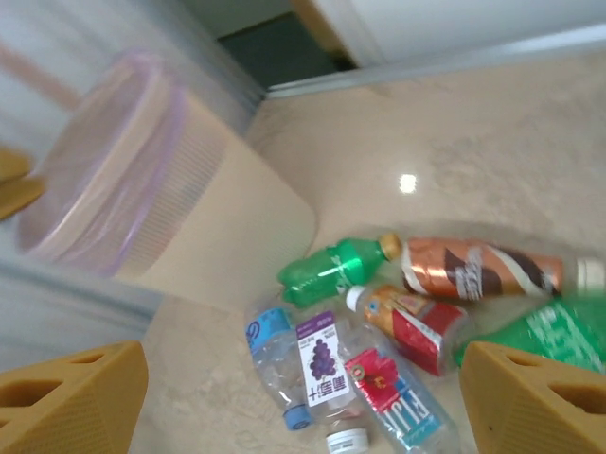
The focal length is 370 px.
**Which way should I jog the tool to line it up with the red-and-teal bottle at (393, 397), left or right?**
right

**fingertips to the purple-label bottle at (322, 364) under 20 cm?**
no

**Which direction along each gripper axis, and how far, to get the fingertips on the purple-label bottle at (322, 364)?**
right: 2.0 cm, down: 24.7 cm and forward: 22.6 cm

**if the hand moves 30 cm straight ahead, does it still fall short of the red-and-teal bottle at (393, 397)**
no

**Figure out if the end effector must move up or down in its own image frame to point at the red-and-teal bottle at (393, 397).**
down

